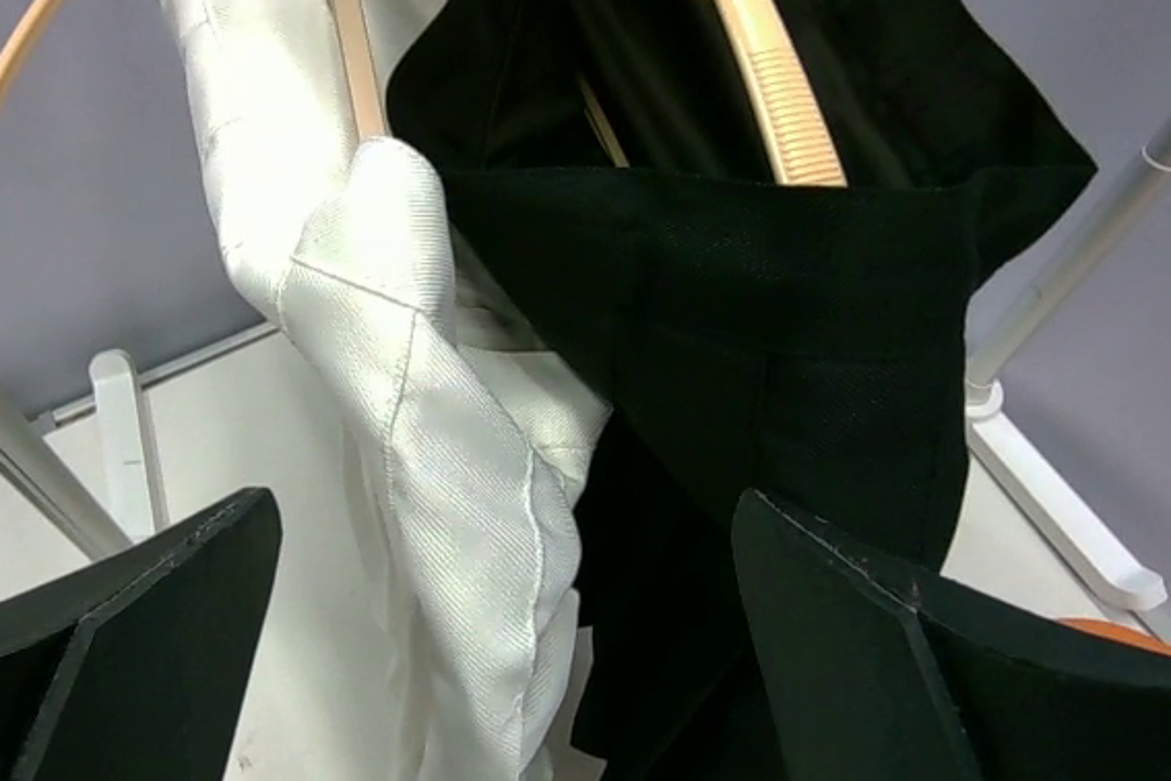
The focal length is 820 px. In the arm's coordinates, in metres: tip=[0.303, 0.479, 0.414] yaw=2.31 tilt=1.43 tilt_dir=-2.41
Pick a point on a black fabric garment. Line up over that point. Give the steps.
Black fabric garment: pixel (769, 333)
Spot straight below the gripper: (489, 523)
Offset right in the picture ≈ 0.055 m
Offset up in the picture ≈ 0.032 m
Picture right, in the arm's axes = (cos(yaw), sin(yaw)) = (cos(2.31), sin(2.31)) = (-0.674, 0.739)
Picture up, in the arm's axes = (-sin(yaw), cos(yaw)) = (-0.739, -0.674)
Move = offset right * picture right + offset up * picture up = 0.055 * (-0.674, 0.739) + 0.032 * (-0.739, -0.674) = (-0.061, 0.019) m
Target = tip + move = (0.303, 0.479) + (-0.061, 0.019) = (0.242, 0.498) m
Length of the move = sqrt((-0.061)^2 + 0.019^2) = 0.064 m
Lined up before the move (within 0.02 m)? 0.064 >= 0.02, so no
